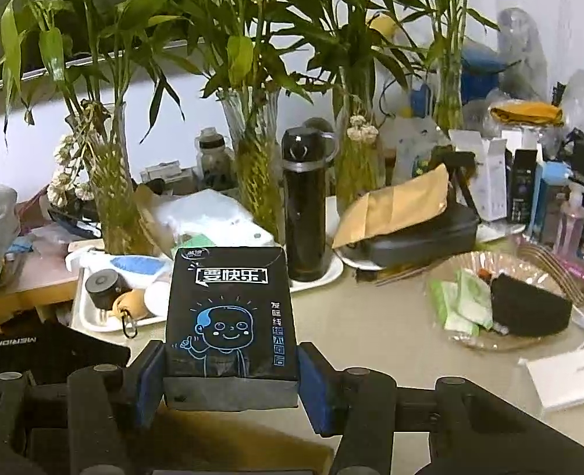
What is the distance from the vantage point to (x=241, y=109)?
2.213 feet

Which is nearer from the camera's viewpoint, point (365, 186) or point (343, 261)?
point (343, 261)

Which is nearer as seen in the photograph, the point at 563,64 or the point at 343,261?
the point at 343,261

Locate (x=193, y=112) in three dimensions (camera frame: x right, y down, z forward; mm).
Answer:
(-264, -346, 1143)

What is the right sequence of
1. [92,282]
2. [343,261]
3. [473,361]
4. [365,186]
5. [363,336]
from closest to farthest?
[473,361]
[363,336]
[92,282]
[343,261]
[365,186]

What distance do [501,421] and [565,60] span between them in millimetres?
1553

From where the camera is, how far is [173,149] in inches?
45.81

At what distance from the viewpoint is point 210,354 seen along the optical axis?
133 millimetres

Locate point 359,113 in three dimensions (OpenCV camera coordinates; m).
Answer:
(0.108, -0.191, 0.654)

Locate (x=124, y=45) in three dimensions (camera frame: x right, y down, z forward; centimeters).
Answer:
(-23.8, -28.7, 56.5)

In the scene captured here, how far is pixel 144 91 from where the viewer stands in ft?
3.611

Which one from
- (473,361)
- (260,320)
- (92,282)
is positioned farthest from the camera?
(92,282)

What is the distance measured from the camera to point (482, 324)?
521 millimetres

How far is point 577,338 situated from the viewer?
0.485 metres

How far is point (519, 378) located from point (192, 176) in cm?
88.8

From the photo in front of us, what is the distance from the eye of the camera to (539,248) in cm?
60.0

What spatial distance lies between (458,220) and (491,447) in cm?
64.3

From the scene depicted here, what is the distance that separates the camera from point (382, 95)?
1266mm

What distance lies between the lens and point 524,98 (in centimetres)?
122.8

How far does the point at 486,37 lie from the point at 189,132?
1.030 metres

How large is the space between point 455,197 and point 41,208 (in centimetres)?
99.9

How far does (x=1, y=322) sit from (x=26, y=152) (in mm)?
474

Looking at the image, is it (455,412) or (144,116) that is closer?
(455,412)
